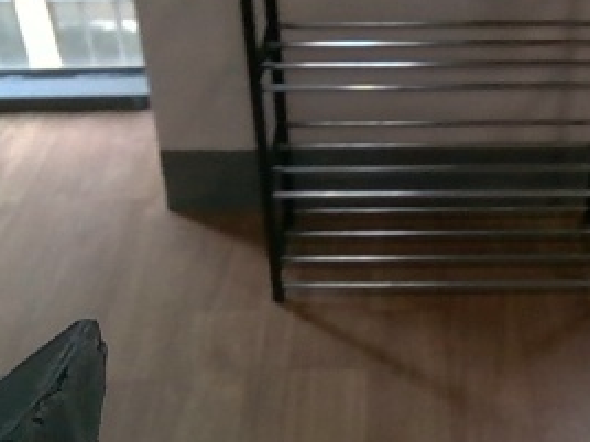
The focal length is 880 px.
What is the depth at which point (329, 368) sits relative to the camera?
1.089 meters

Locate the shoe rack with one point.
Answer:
(445,49)

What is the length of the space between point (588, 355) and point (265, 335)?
16.04 inches

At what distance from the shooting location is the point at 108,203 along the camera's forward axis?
1438mm

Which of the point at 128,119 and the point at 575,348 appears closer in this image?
the point at 575,348

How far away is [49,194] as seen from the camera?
1.471 m

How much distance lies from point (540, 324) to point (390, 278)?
21.6cm

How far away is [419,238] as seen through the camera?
4.231ft

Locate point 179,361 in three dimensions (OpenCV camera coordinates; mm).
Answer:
(-139, 172, 1121)

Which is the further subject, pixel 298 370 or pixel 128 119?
pixel 128 119

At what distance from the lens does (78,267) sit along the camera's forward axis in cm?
130.6

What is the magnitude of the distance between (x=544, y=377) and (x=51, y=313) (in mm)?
649

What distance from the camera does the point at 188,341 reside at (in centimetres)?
114.9

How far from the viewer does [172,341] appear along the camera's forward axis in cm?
115.2

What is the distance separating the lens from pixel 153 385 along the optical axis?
109.4 cm

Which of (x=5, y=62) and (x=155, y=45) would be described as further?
(x=5, y=62)

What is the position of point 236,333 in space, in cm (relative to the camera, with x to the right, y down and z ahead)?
(-7.2, 14.2, 115.6)

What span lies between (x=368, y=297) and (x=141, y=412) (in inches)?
12.81
